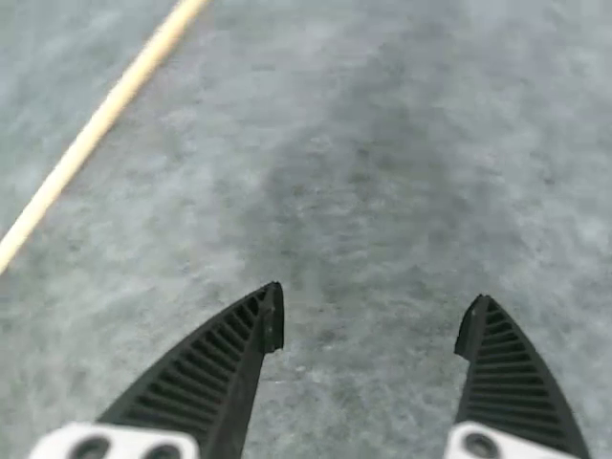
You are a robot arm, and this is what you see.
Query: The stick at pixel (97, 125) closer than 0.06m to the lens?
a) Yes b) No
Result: b
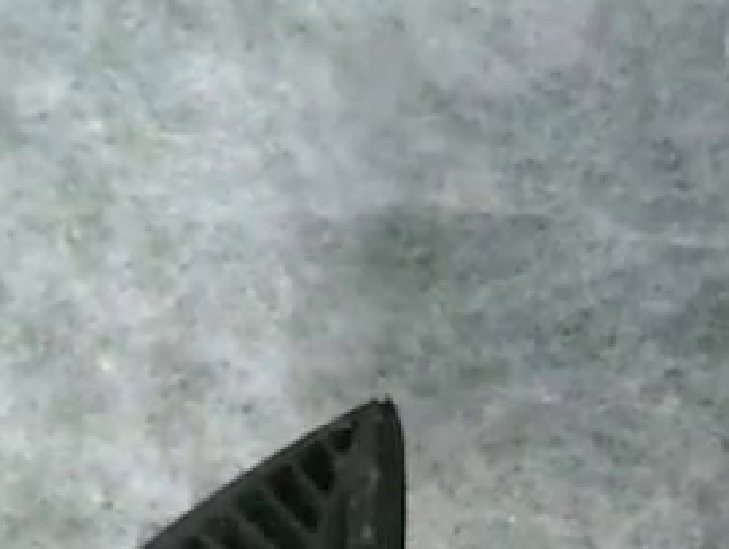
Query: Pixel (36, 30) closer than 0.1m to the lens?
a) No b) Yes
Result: a
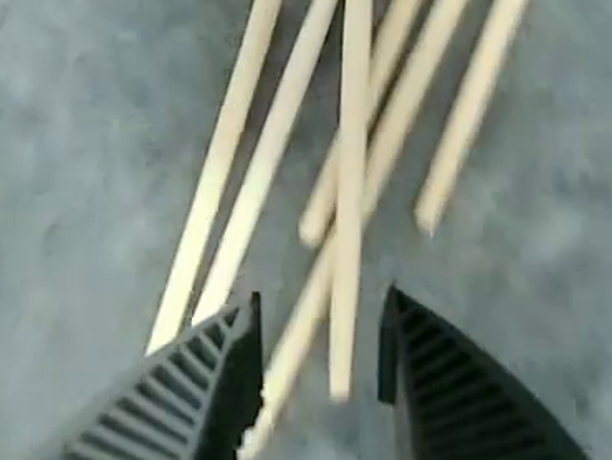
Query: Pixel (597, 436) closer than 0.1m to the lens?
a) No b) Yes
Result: a
